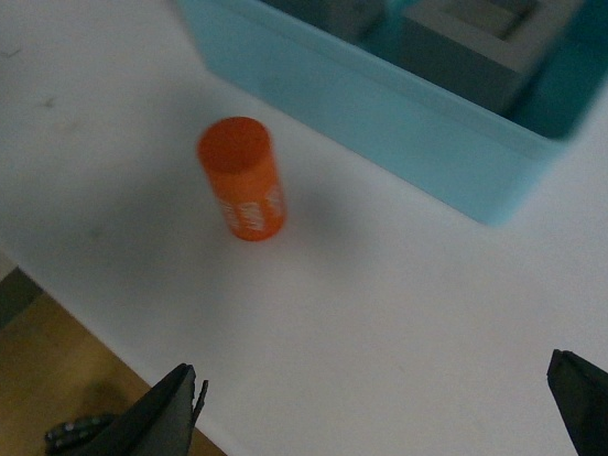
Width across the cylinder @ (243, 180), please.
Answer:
Looks like 4.2 centimetres.
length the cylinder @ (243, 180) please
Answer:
8.8 centimetres, roughly.
